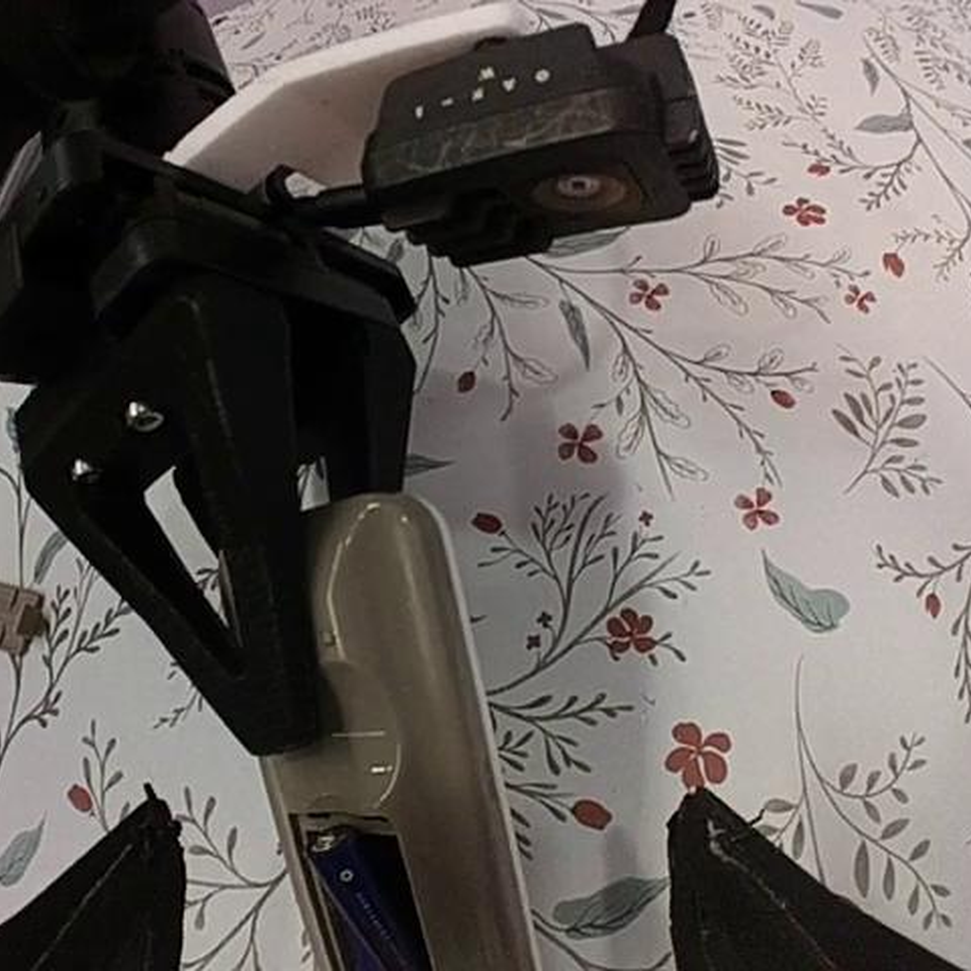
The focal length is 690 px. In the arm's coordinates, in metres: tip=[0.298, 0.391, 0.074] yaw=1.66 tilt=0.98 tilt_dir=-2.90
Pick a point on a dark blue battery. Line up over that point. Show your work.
Dark blue battery: at (383, 941)
Going straight down, the gripper lands at: (443, 834)
Gap right in the picture ≈ -0.013 m
Gap up in the picture ≈ -0.020 m
Picture right, in the arm's axes = (cos(yaw), sin(yaw)) = (cos(1.66), sin(1.66)) = (-0.089, 0.996)
Picture up, in the arm's axes = (-sin(yaw), cos(yaw)) = (-0.996, -0.089)
Move = gap right × picture right + gap up × picture up = -0.013 × (-0.089, 0.996) + (-0.020) × (-0.996, -0.089) = (0.021, -0.011) m
Target = tip + move = (0.298, 0.391) + (0.021, -0.011) = (0.319, 0.380) m
Length of the move = √(0.021² + (-0.011)²) = 0.024 m
Lined up to begin with (within 0.02 m)? 0.024 ≥ 0.02, so no
